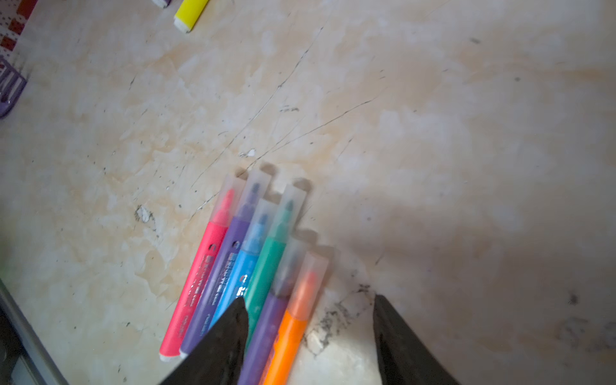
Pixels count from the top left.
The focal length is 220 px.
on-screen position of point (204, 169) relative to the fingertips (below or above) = Above
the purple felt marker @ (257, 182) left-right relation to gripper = Left
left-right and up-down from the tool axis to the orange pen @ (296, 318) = 9 millimeters to the left, 38 millimeters down
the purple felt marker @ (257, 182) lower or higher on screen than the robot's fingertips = Higher
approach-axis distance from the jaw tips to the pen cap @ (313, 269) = 42 millimeters
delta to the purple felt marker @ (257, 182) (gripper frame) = 40 millimeters to the left, 21 millimeters up, 83 millimeters forward
